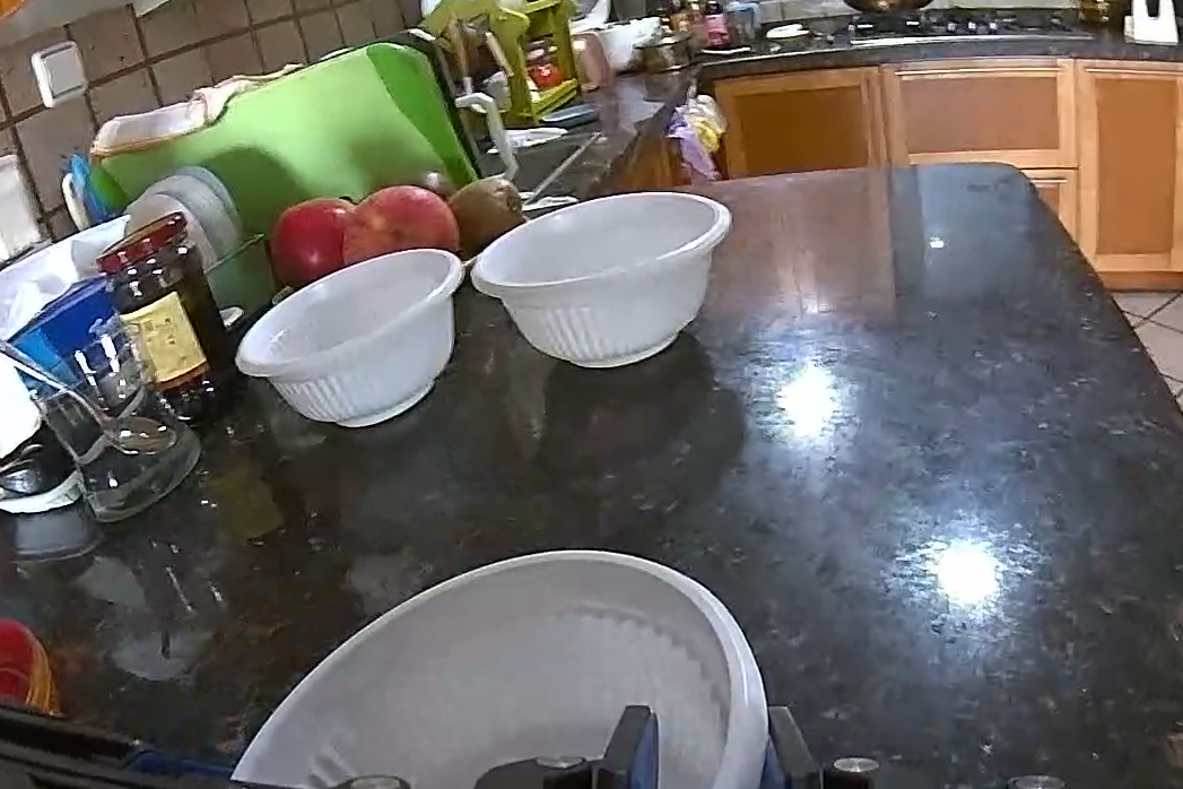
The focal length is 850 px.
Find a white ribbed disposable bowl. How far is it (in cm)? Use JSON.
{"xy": [603, 280], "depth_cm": 35.2}
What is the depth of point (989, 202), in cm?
53.1
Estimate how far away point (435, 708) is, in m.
0.19
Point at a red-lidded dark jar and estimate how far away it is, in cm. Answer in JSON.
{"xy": [164, 301], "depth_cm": 42.0}
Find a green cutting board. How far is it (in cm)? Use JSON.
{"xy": [351, 122], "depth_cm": 63.0}
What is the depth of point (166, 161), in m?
0.64
